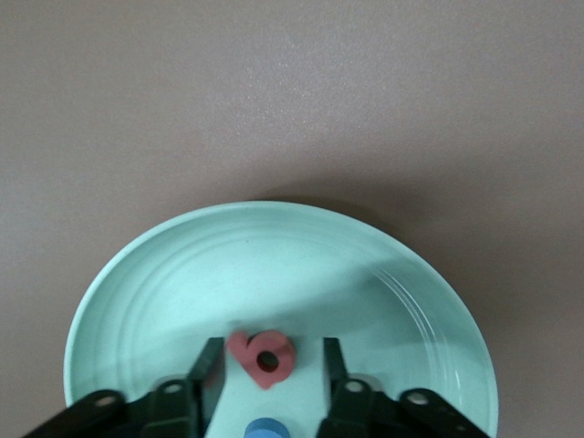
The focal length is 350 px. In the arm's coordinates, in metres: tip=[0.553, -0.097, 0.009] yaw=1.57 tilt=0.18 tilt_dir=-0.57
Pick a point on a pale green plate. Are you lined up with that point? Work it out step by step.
Pale green plate: at (273, 265)
Spot straight below the gripper: (273, 353)
Gap right in the picture ≈ 0.000 m
Gap up in the picture ≈ 0.041 m
Picture right, in the arm's axes = (cos(yaw), sin(yaw)) = (cos(1.57), sin(1.57)) = (0.001, 1.000)
Picture up, in the arm's axes = (-sin(yaw), cos(yaw)) = (-1.000, 0.001)
Move = gap right · picture right + gap up · picture up = 0.000 · (0.001, 1.000) + 0.041 · (-1.000, 0.001) = (-0.041, 0.000) m
New position = tip + move = (0.553, -0.097) + (-0.041, 0.000) = (0.512, -0.097) m
Length of the move = √((-0.041)² + 0.000²) = 0.041 m
Lined up (within 0.02 m)? 0.041 ≥ 0.02, so no
